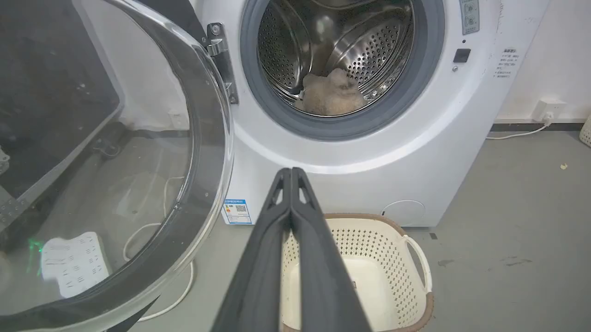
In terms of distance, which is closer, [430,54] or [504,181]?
[430,54]

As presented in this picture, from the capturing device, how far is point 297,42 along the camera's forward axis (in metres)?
0.676

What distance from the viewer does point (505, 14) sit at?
314mm

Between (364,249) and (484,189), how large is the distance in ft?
1.750

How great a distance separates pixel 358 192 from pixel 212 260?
434mm

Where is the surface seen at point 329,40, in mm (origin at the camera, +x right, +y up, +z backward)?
(99, 410, -670)

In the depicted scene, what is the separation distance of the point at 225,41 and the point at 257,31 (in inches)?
2.33

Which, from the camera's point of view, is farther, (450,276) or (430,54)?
(450,276)

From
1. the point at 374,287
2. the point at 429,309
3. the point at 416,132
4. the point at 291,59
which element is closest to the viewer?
the point at 429,309

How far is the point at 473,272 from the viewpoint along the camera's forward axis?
562mm

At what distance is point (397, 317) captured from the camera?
0.461 m

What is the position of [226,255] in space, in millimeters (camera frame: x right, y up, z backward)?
(-199, -223, -620)

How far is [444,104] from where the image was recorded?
425mm

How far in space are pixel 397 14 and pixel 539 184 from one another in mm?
781

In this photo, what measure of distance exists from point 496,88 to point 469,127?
0.261 ft

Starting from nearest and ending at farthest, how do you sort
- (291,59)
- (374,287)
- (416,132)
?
(416,132) → (374,287) → (291,59)

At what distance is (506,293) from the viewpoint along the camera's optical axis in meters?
0.516

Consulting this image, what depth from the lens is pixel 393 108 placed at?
1.436 feet

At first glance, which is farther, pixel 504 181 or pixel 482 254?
pixel 504 181

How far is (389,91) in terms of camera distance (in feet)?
1.509

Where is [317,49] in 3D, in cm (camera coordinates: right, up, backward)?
(6.4, 39.4, -68.8)

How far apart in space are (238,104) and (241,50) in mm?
99

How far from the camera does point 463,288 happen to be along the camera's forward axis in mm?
534
